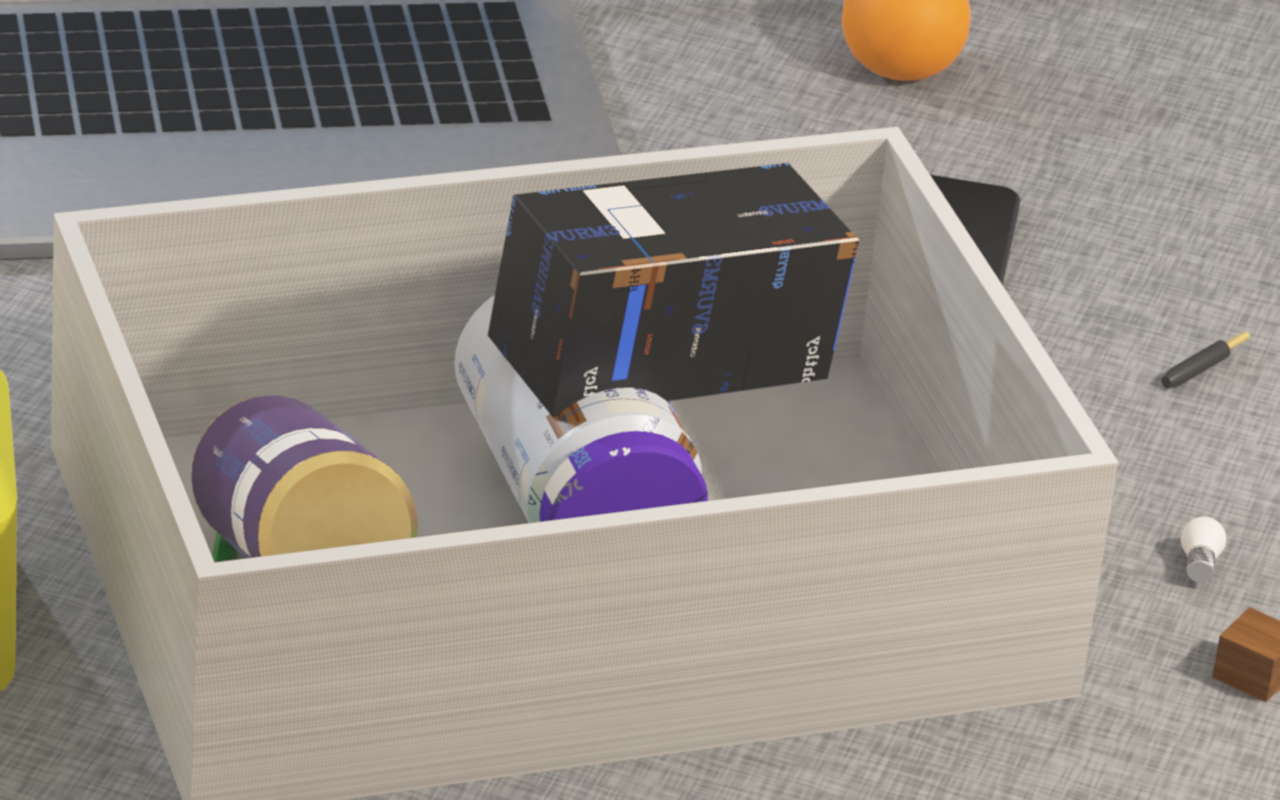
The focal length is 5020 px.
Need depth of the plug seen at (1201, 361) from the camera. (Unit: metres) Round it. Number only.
2.3
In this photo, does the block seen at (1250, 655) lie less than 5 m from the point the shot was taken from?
Yes.
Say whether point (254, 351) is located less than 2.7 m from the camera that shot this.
Yes.
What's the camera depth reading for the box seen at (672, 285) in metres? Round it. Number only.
2.1
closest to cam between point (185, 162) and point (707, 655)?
point (707, 655)
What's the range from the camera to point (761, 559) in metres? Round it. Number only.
2.0
